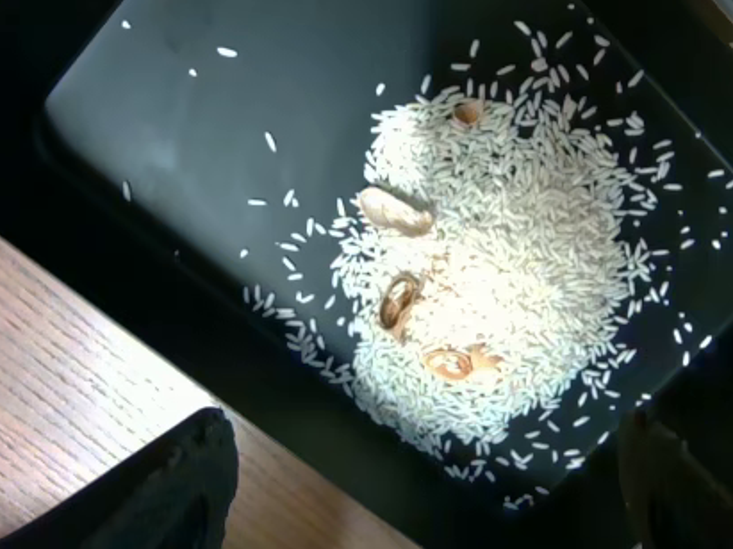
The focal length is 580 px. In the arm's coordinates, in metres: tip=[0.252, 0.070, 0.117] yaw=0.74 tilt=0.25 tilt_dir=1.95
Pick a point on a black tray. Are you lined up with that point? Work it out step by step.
Black tray: pixel (32, 145)
Spot straight below the gripper: (392, 250)
Gap right in the image ≈ -0.125 m
Gap up in the image ≈ 0.038 m
Image right, in the arm's axes = (cos(yaw), sin(yaw)) = (cos(0.74), sin(0.74)) = (0.738, 0.674)
Image up, in the arm's axes = (-sin(yaw), cos(yaw)) = (-0.674, 0.738)
Move = gap right × image right + gap up × image up = -0.125 × (0.738, 0.674) + 0.038 × (-0.674, 0.738) = (-0.118, -0.056) m
Target = tip + move = (0.252, 0.070) + (-0.118, -0.056) = (0.134, 0.014) m
Distance to move = √((-0.118)² + (-0.056)²) = 0.131 m
Lined up (within 0.02 m)? 0.131 ≥ 0.02, so no
